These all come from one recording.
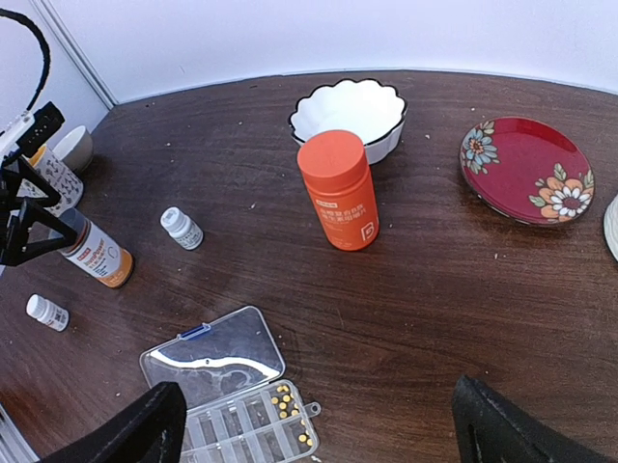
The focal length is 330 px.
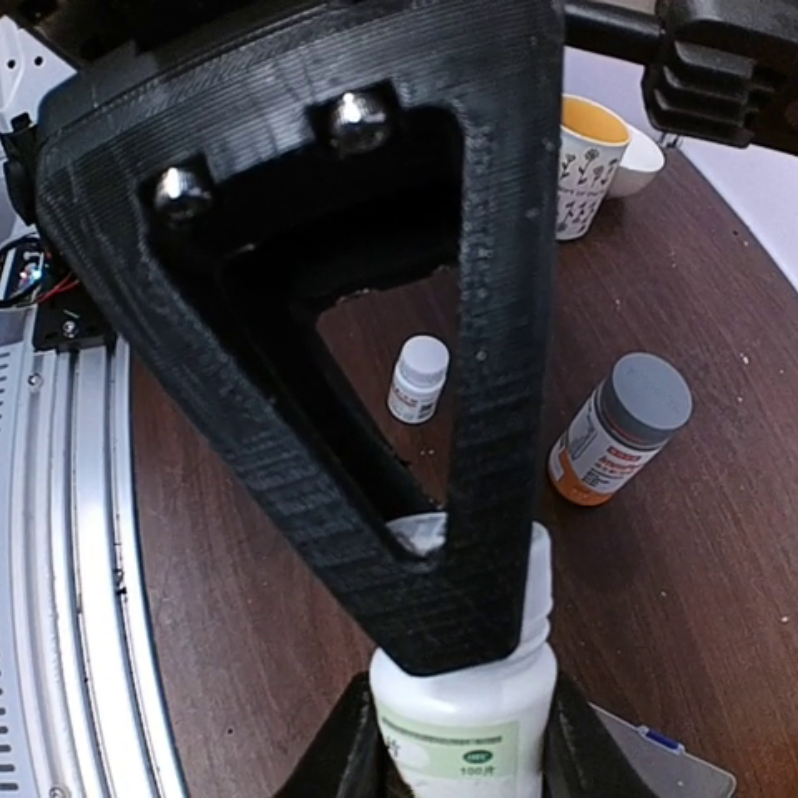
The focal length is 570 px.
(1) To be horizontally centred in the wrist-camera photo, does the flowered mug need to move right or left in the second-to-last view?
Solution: Right.
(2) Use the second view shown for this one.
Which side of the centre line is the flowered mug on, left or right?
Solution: Right.
